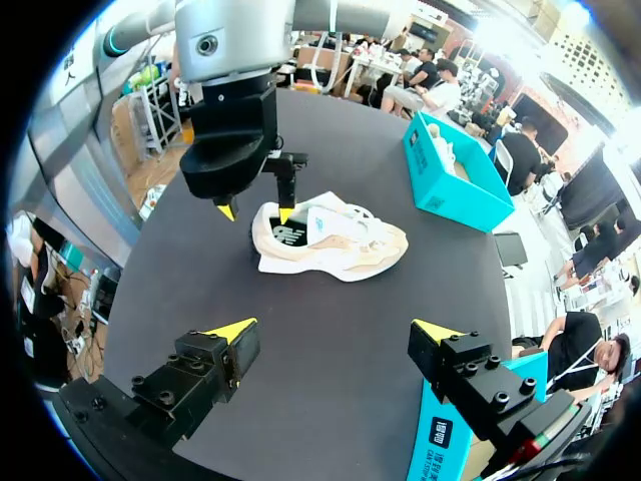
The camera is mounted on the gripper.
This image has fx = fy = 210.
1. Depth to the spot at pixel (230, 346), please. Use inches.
I'd estimate 3.0 inches.
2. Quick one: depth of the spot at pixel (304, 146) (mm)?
It's roughly 550 millimetres from the lens.
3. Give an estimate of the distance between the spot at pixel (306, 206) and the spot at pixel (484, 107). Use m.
Around 5.386 metres.
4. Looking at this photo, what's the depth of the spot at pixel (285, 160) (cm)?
Maybe 20.0 centimetres.
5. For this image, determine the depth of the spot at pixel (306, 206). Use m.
It's roughly 0.348 metres from the lens.
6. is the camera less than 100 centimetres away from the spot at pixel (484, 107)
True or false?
false
